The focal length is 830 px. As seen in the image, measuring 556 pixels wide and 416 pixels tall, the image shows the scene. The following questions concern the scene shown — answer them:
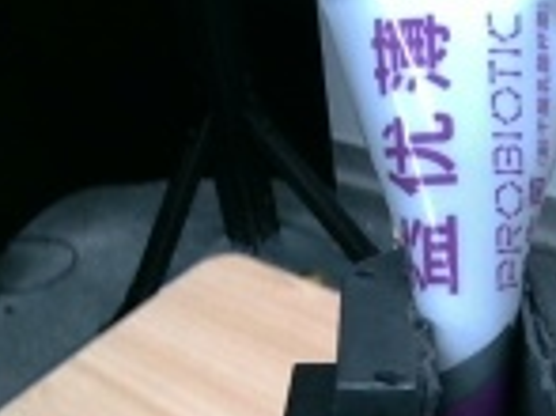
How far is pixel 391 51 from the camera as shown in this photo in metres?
0.079

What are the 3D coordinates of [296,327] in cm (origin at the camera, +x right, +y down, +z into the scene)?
(1.4, 7.6, 52.0)

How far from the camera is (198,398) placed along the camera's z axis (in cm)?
48.1

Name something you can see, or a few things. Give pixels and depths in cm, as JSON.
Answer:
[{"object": "tube", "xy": [467, 100], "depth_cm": 7.9}]

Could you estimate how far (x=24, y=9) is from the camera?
1.499 m

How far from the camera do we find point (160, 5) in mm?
1706

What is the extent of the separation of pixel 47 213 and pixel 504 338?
1875 millimetres

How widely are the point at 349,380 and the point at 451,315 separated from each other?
0.053ft

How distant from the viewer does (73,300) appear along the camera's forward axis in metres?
1.625

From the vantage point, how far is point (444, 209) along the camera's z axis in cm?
8.2

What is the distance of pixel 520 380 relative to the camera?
8.8 centimetres

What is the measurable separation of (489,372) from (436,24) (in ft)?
0.122

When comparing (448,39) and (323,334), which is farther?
(323,334)

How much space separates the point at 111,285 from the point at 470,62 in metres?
1.611

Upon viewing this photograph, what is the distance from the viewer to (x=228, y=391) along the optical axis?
482 millimetres

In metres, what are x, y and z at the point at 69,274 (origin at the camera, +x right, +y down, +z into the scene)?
(-0.404, 0.135, 1.694)

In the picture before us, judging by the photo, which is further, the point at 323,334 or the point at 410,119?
the point at 323,334
